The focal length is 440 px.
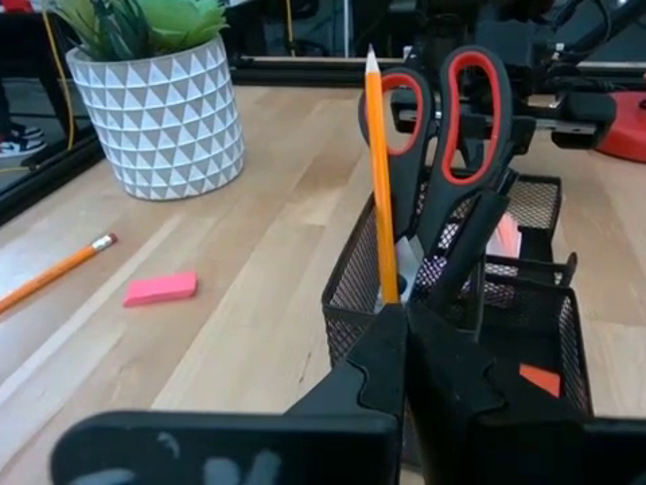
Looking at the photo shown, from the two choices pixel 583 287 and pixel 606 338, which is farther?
pixel 583 287

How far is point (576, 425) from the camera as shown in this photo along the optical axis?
0.108 feet

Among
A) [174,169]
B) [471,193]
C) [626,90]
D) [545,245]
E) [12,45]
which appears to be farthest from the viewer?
[12,45]

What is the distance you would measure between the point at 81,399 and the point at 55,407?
1.3 cm

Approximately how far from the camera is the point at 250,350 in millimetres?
264

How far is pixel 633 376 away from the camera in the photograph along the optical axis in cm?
22.6

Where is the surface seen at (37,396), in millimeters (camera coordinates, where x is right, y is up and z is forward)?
(-159, -86, 249)

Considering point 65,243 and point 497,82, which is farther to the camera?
point 65,243

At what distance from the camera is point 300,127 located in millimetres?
543

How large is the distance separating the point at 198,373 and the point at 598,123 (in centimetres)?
35.9

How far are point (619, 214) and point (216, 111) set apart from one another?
0.36 m

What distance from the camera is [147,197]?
0.42 metres

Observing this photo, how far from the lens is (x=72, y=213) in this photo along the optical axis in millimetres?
411

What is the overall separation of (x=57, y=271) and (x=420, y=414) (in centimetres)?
33.4

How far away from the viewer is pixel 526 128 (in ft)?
1.18

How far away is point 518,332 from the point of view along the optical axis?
250mm

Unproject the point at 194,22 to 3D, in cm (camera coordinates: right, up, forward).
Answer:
(-10.5, 18.1, 36.4)

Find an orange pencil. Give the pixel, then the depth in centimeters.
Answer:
(378, 175), 19.6 centimeters
